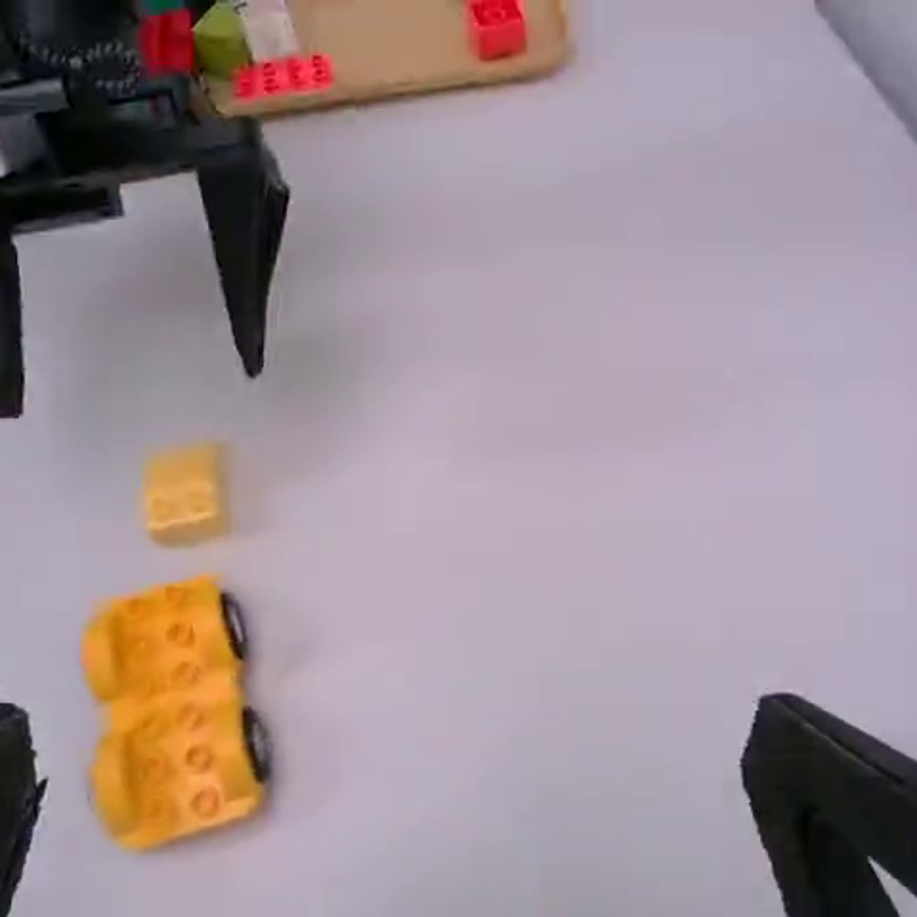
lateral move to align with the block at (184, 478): Left by 92 mm.
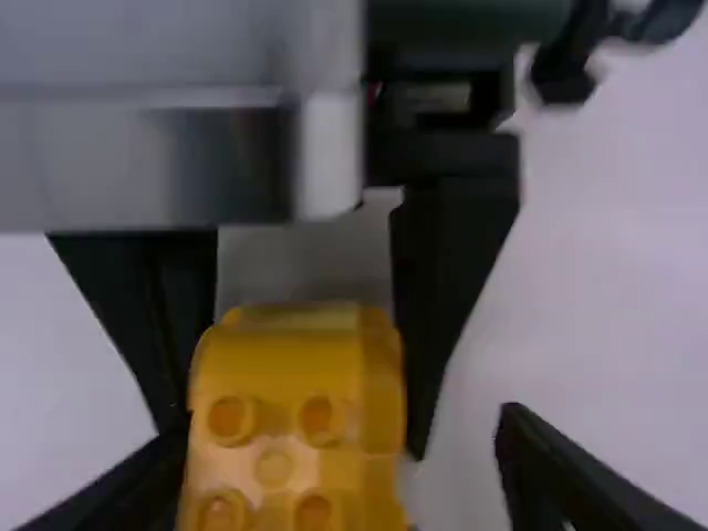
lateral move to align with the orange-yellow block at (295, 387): Left by 13 mm.
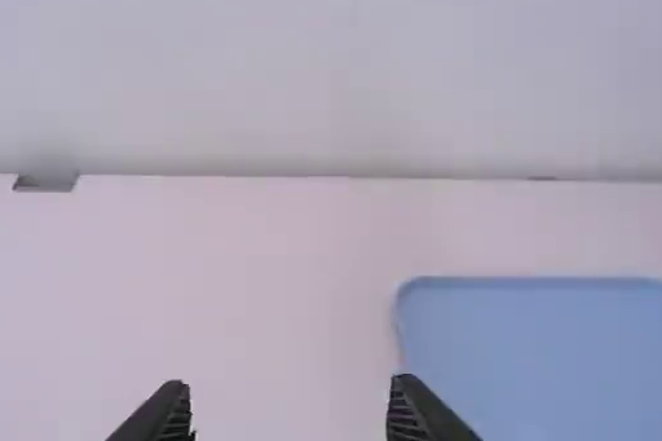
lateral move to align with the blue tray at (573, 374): Right by 220 mm.
